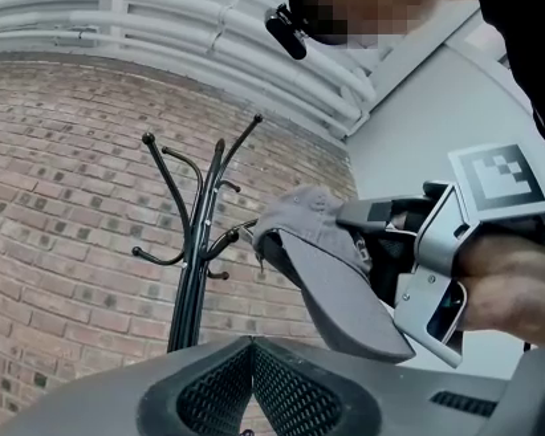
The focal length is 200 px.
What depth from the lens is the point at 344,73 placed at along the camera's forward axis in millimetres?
1025

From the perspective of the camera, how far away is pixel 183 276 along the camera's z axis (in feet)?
1.065

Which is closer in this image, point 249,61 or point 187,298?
point 187,298

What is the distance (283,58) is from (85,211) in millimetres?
1464

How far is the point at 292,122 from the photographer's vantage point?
1.369 m

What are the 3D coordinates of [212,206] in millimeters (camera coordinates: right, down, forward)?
(-132, -28, 434)

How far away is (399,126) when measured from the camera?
1.244m

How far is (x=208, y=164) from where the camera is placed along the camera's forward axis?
2.716 feet

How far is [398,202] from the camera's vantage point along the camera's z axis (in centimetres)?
16.2

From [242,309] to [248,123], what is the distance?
0.981 meters

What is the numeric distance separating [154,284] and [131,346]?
0.196 metres

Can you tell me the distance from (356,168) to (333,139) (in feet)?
1.024

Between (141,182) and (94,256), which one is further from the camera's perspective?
(141,182)

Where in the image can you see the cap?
[337, 276]

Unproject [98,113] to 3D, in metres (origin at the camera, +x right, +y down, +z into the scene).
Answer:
(-0.751, -0.496, 0.660)

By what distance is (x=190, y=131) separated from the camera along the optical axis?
865mm

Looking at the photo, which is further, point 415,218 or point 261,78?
point 261,78

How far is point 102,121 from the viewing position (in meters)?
0.656
